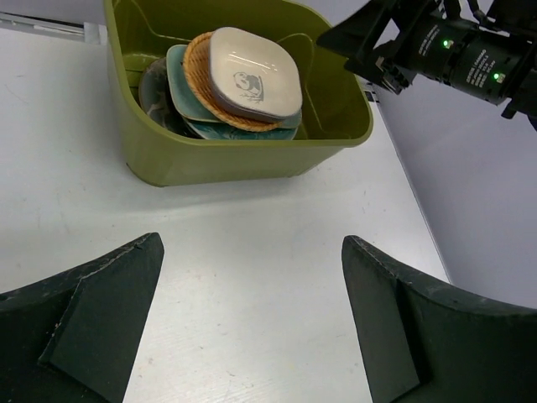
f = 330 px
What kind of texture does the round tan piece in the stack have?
It has a woven, wicker-like texture.

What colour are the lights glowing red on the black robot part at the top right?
Green

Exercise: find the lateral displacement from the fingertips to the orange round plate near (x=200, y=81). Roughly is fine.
Estimate: 82 mm left.

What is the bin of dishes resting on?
A white tabletop

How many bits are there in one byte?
Eight bits

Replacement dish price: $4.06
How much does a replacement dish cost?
$4.06

